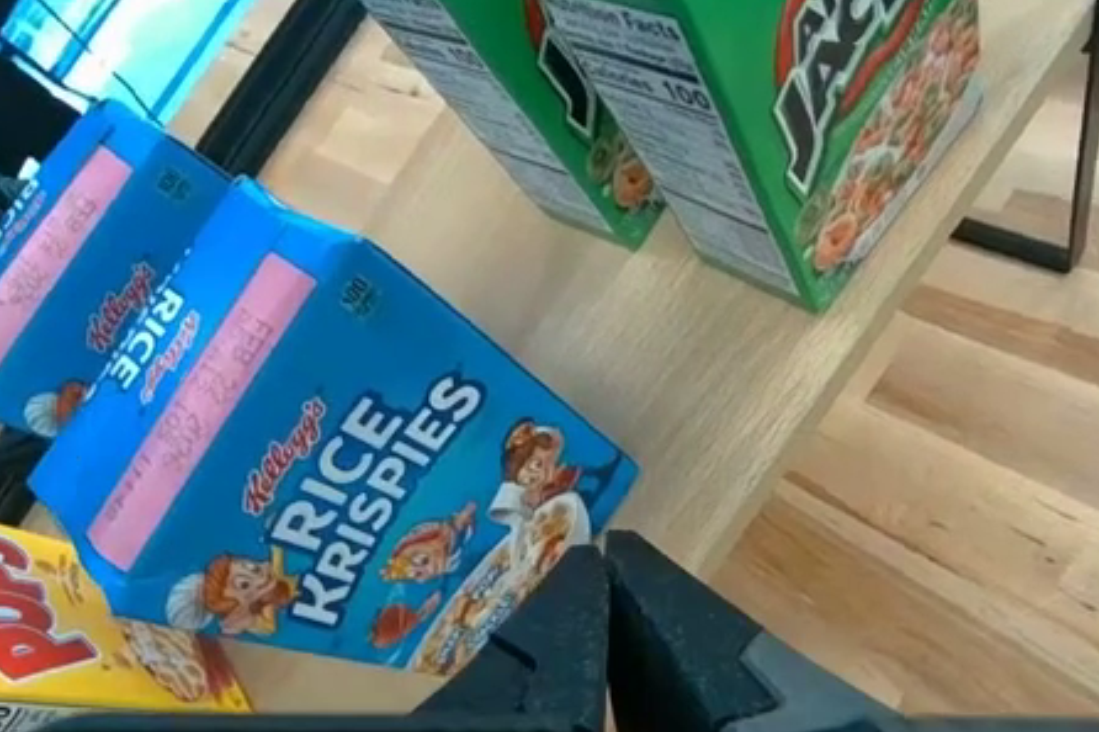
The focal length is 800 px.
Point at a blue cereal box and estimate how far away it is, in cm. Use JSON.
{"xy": [321, 484], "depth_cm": 14.3}
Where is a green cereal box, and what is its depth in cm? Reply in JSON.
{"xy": [792, 92], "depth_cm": 15.3}
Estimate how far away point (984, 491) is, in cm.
31.0
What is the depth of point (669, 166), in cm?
18.7
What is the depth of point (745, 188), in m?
0.169
